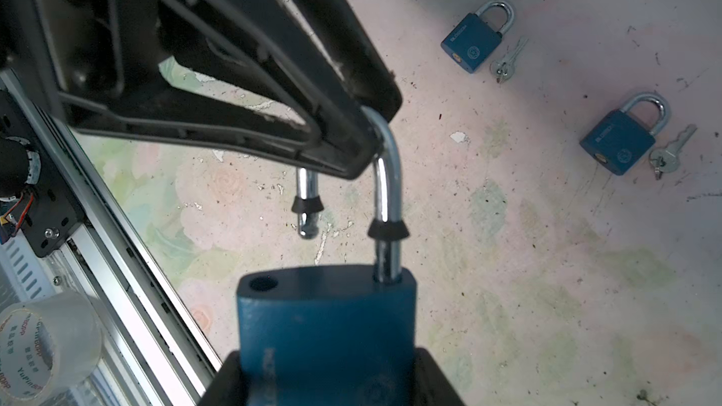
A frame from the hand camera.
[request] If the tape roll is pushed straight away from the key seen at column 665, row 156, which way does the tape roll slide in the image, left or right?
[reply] left
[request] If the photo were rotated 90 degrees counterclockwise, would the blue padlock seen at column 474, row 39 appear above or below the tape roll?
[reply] above
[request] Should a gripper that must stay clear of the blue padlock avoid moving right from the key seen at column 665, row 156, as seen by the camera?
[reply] no
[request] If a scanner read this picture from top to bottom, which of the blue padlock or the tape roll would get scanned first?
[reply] the blue padlock
